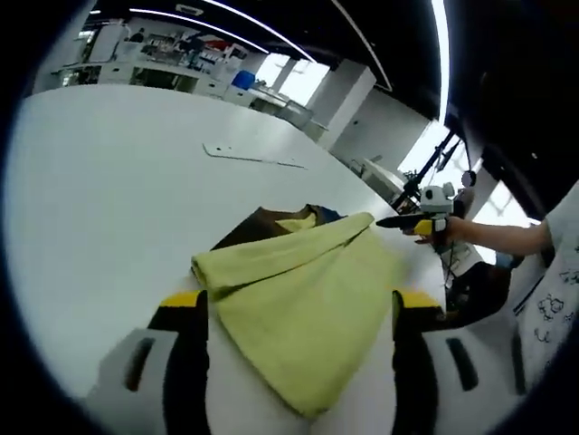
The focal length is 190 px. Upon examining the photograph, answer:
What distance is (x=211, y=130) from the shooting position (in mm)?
415

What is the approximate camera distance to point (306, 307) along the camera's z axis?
0.593 feet

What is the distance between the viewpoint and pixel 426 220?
343 mm

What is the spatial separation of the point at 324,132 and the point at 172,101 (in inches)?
162.23

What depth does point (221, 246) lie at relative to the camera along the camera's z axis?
0.186 m

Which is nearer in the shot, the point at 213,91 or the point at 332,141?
the point at 213,91

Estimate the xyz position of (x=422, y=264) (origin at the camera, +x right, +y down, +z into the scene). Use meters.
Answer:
(0.395, 0.160, 0.496)

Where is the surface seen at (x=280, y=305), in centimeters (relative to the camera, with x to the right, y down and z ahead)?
(-1.7, 8.6, 16.4)

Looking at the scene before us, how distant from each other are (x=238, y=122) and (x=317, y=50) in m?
5.567

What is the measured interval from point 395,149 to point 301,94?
10.517ft

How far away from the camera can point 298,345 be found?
0.142 meters

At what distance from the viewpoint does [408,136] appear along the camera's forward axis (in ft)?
13.221

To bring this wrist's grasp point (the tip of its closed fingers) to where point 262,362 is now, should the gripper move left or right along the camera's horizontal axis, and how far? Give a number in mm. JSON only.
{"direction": "left", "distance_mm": 25}

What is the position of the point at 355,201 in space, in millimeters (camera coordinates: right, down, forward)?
(174, -36, 563)

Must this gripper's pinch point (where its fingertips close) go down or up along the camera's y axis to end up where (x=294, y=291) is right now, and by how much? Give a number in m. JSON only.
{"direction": "down", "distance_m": 0.030}

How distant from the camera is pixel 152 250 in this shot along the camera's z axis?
139 millimetres

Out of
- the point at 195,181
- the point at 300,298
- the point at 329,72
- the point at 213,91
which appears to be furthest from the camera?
the point at 329,72

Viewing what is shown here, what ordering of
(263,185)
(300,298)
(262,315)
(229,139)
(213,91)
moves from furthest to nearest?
(213,91) > (229,139) > (263,185) > (300,298) > (262,315)

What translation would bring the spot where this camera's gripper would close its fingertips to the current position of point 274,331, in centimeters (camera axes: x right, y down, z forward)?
(-1.8, 5.1, 1.7)

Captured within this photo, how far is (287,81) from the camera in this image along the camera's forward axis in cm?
527.4

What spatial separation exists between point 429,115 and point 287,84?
4.465 metres

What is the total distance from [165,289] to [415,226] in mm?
475

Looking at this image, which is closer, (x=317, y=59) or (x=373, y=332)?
(x=373, y=332)

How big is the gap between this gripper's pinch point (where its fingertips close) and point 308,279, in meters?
0.090

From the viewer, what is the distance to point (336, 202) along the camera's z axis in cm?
46.7

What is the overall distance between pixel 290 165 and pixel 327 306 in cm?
39.1

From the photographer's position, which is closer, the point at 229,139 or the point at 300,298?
the point at 300,298
